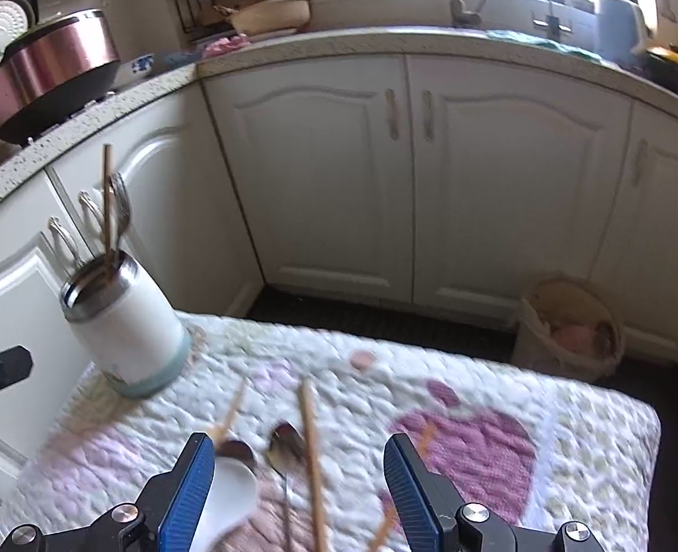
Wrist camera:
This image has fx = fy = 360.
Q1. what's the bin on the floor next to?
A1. it's on the floor right in front of the white cabinets.

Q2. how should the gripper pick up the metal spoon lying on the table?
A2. close the fingers across the thin handle and lift it straight up, without catching the sticks beside it.

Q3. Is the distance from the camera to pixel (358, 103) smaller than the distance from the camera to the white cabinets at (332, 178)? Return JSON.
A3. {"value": true}

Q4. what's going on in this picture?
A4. a two-fingered gripper is over a quilted table cover with spoons and wooden sticks on it, plus a white utensil holder, in a kitchen with white cabinets.

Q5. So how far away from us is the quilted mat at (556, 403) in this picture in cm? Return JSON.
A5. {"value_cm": 27.0}

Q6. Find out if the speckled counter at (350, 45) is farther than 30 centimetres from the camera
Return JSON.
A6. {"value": true}

